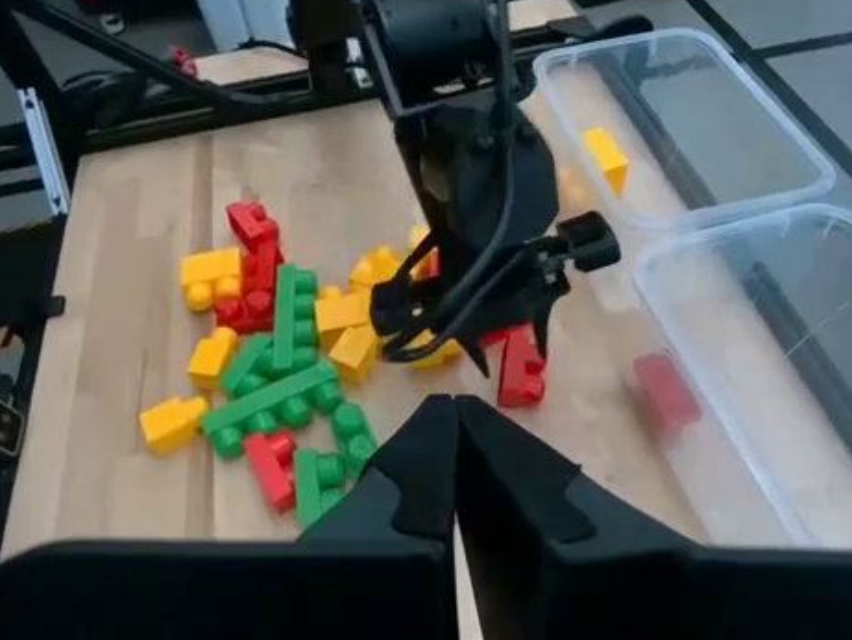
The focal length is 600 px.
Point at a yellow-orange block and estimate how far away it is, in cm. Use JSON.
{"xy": [169, 420], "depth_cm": 53.1}
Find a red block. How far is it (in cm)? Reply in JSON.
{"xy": [268, 448], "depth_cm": 50.8}
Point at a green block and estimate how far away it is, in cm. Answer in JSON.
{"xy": [350, 424], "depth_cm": 51.4}
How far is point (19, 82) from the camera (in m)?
0.72
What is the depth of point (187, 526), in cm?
50.3
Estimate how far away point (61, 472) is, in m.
0.54
